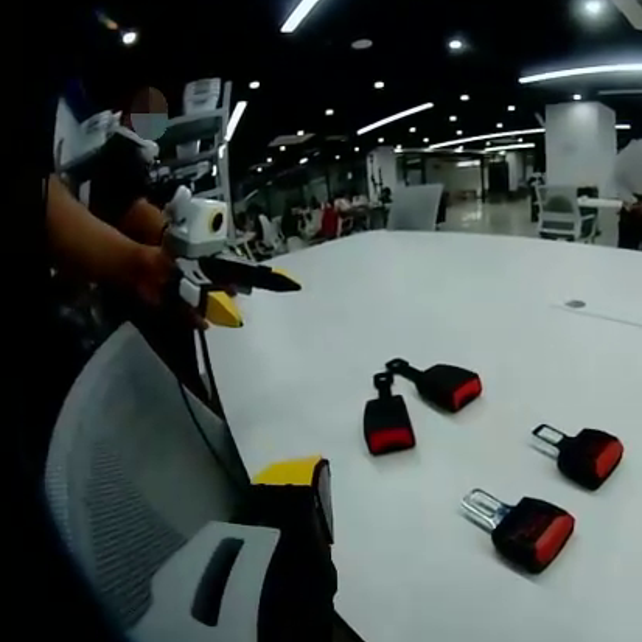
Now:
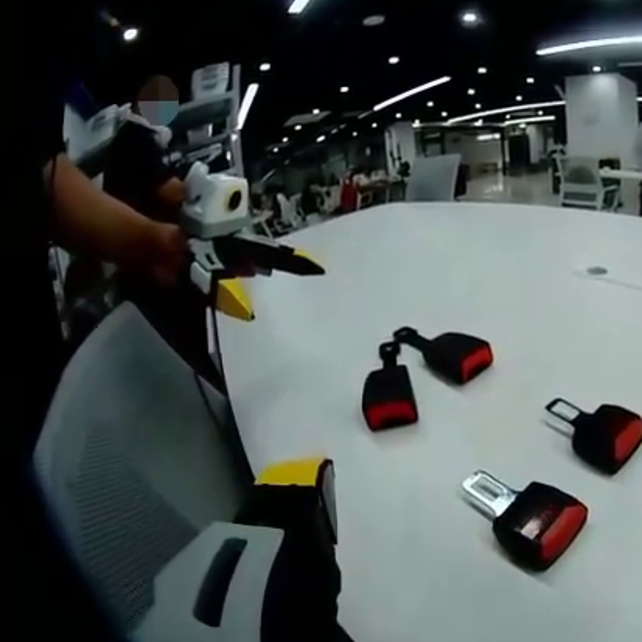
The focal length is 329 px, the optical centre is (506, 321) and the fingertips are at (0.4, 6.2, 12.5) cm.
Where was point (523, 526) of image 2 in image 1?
[518, 535]
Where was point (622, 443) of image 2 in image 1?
[602, 463]
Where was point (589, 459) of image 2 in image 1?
[573, 477]
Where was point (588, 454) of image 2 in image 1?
[572, 473]
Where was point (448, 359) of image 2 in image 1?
[440, 390]
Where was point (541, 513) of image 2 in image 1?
[534, 523]
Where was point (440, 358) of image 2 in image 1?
[432, 388]
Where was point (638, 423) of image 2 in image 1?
[616, 444]
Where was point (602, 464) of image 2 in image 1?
[585, 481]
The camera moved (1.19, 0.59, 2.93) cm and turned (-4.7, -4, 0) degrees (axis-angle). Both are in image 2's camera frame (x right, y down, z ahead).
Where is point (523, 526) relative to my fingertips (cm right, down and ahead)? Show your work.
In image 1: (518, 535)
Lens distortion: too large to triangulate
Estimated depth ≈ 17.2 cm
Right of the camera ≈ 1.1 cm
Down from the camera ≈ 12.5 cm
From the fingertips = (right, down, depth) − fingertips = (1.1, 12.5, 17.2) − (0.4, 6.2, 12.5) = (0.7, 6.3, 4.7) cm
Between the fingers? no
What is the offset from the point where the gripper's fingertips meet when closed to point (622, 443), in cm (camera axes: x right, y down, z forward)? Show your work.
In image 1: (602, 463)
Lens distortion: too large to triangulate
Estimated depth ≈ 22.6 cm
Right of the camera ≈ 8.8 cm
Down from the camera ≈ 9.3 cm
From the fingertips = (right, down, depth) − fingertips = (8.8, 9.3, 22.6) − (0.4, 6.2, 12.5) = (8.4, 3.1, 10.1) cm
Between the fingers? no
